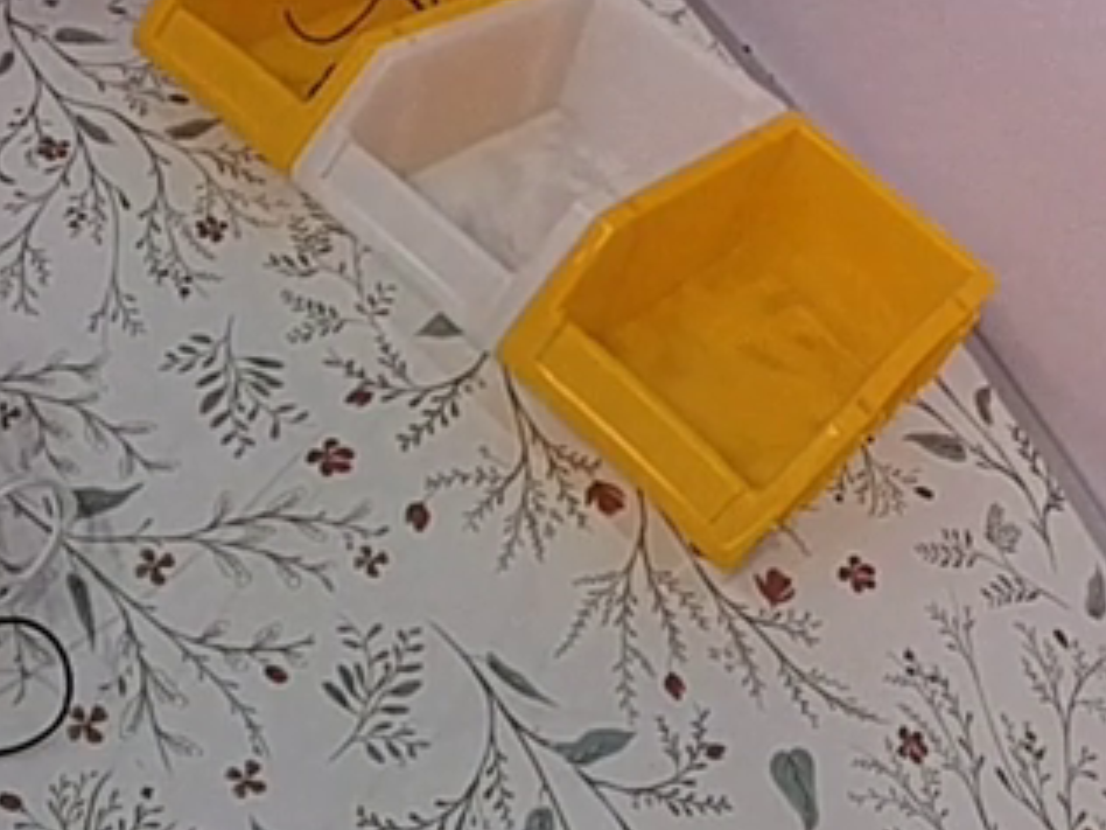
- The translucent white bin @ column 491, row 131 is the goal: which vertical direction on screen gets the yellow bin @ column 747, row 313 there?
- up
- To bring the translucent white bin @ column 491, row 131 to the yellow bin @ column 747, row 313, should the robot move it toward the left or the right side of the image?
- right
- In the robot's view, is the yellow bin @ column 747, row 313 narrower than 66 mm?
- no
